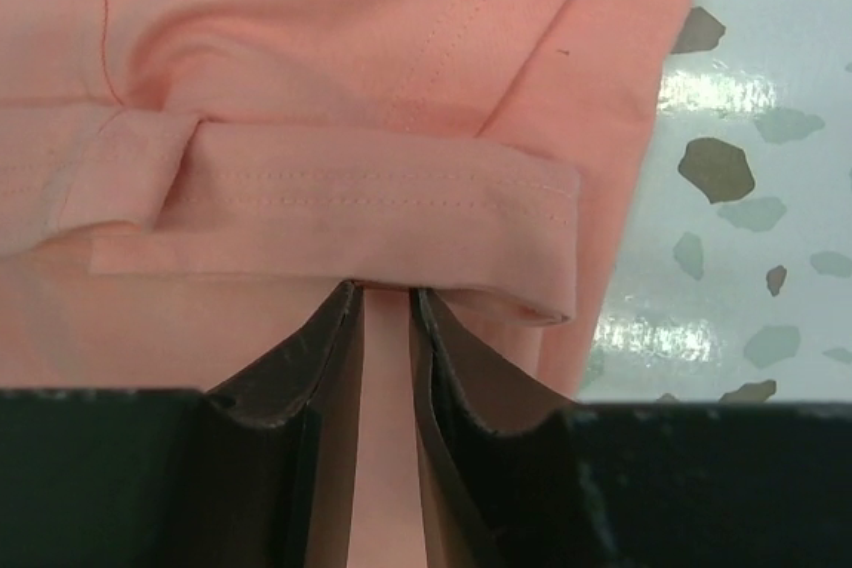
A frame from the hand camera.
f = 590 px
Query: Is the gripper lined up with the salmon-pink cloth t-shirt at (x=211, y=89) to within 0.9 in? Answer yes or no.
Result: no
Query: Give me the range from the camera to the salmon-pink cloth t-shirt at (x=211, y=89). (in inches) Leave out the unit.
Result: 6.3
